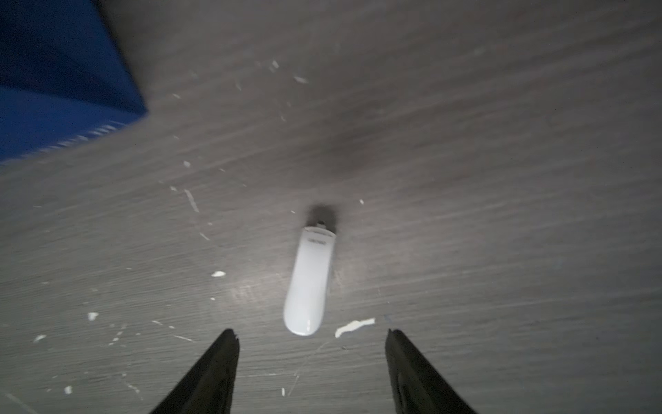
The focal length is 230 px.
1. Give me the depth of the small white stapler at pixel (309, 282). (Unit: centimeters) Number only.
14.0
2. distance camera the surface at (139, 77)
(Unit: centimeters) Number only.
15.5
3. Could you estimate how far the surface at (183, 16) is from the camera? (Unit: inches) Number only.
5.6
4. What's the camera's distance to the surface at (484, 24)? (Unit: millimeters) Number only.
123
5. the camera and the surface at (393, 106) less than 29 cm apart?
yes
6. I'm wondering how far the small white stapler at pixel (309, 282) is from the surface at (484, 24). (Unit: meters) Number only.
0.163
